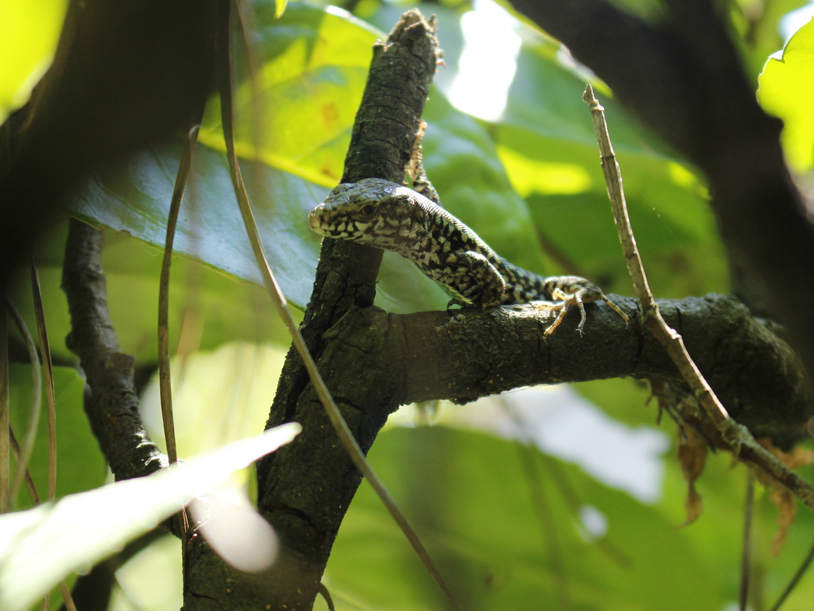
Query: How much is the width of the thick tree branch at (595, 354)?
Result: Approximately 0.016 meters.
Query: The tree branch at (104, 361): how wide?
Result: Close to 0.012 meters.
Query: Width across the lizard, please.
Result: Maybe 0.015 meters.
Query: Who's farther from the camera here, the bare stick at (675, 339) or the lizard?
Result: I'd go with the lizard.
